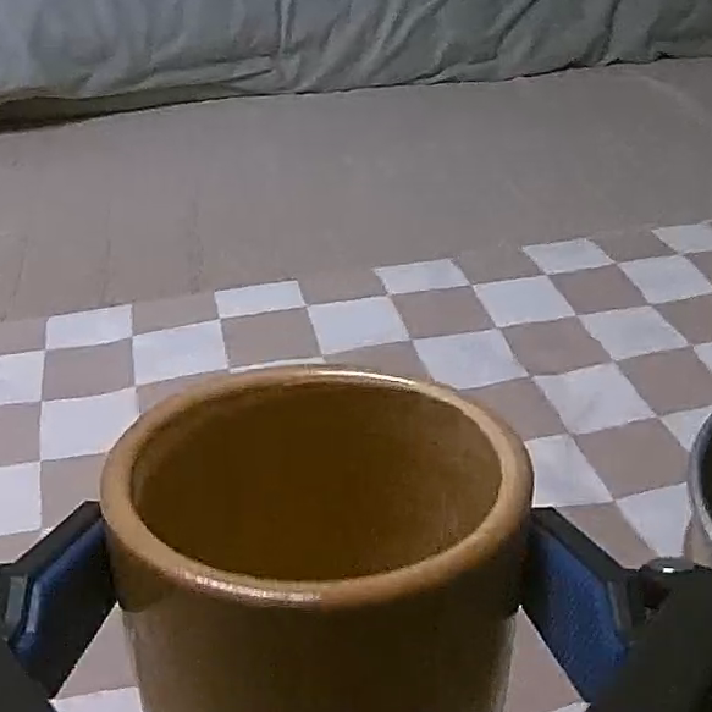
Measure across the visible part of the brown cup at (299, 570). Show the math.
True size: about 5.7 cm
Opposite edges: (114, 570), (520, 570)
Size in pixels = 520 - 114 = 406 px
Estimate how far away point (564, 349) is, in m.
0.40
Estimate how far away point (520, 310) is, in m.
0.43
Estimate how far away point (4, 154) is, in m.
0.86
